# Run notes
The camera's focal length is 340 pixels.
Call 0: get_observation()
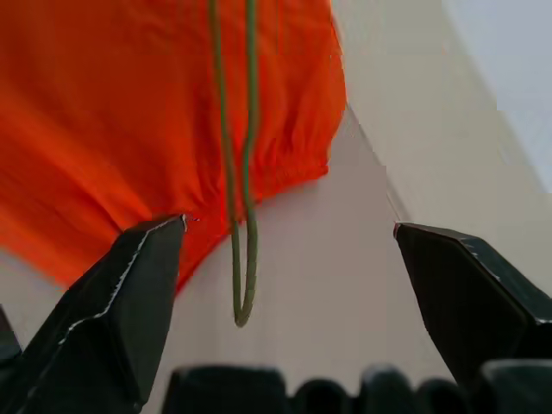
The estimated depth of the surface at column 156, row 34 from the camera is 30.4 cm.
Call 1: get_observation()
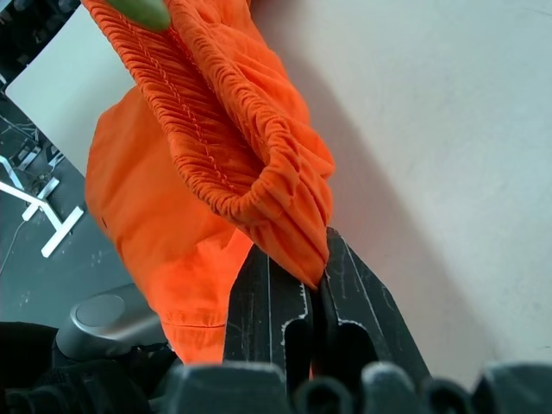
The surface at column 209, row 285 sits 17.8 cm from the camera.
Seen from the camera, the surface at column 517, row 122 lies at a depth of 18.1 cm.
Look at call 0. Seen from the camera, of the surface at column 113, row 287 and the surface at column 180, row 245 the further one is the surface at column 180, row 245.
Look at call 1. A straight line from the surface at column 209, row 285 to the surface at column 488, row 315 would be 13.3 cm long.
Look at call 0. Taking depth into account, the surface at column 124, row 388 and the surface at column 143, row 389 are 0.5 cm apart.
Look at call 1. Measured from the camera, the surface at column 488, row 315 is 15.1 cm away.
